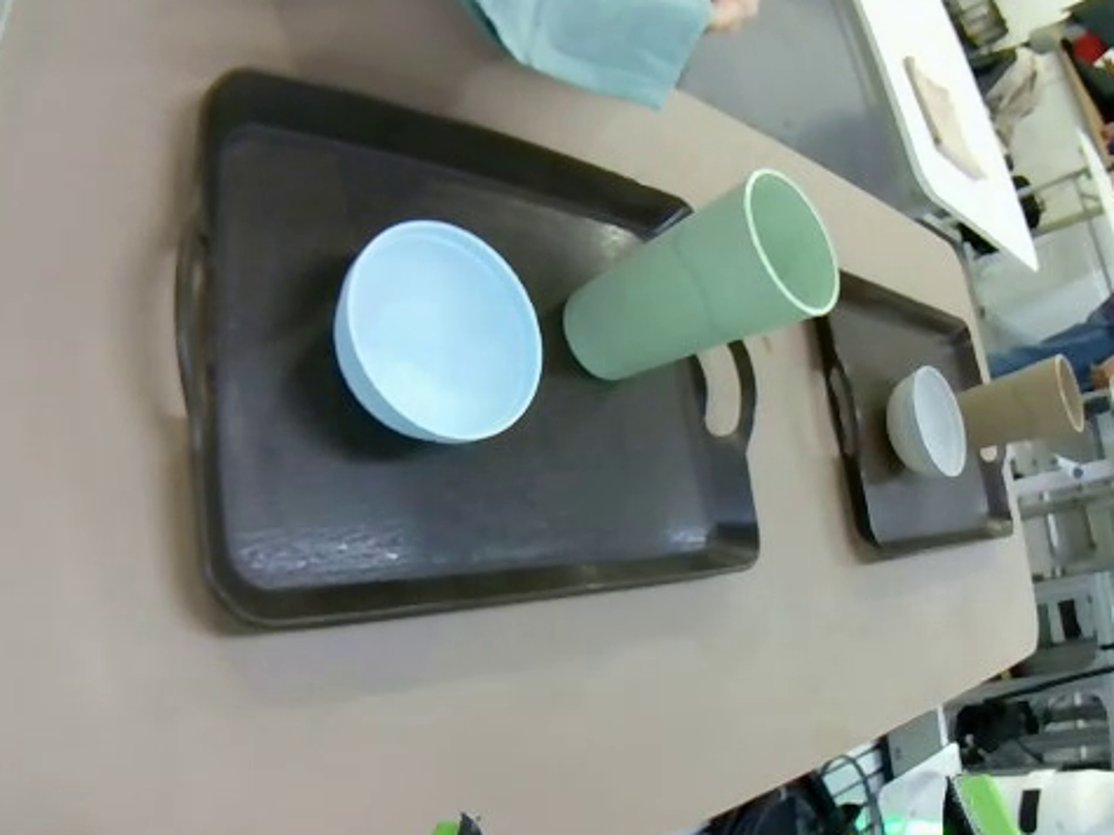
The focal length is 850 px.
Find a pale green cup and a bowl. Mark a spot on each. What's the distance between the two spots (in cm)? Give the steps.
Pale green cup: pixel (742, 268), depth ~ 45.5 cm
Bowl: pixel (435, 324), depth ~ 44.2 cm
Gap in the image plane ~ 17.0 cm
Depth gap = 45.5 - 44.2 = 1.3 cm
Straight-line distance = sqrt(gap in the image plane**2 + depth gap**2) = sqrt(17.0**2 + 1.3**2) = 17.0 cm
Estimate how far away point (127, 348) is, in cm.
33.7
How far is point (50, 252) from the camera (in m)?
0.306
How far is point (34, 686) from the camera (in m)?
0.279
